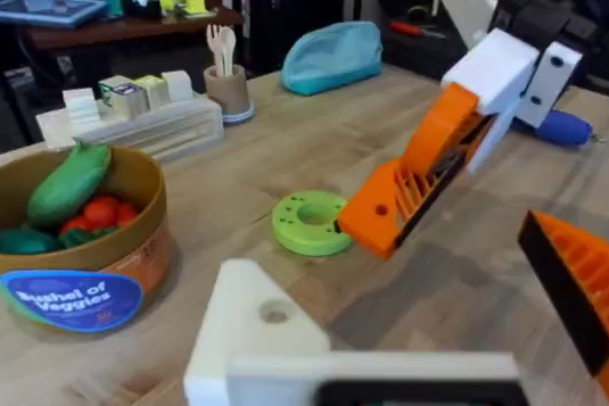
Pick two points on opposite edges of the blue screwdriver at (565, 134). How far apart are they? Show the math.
Physical size: about 4.7 cm
Opposite edges: (562, 146), (572, 114)
Size in pixels = sqrt((572 - 562)^2 + (146 - 114)^2) = 34 px
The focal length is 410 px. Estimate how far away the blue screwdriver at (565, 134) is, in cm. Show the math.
Distance = focal length * physical size / size in pixels = 410 * 4.7 / 34 = 56.7 cm
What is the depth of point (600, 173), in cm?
57.2
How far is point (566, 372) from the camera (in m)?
0.323
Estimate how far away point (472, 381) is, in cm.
8.2
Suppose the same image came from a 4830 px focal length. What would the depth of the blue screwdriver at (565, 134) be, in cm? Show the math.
Distance = focal length * physical size / size in pixels = 4830 * 4.7 / 34 = 667.7 cm
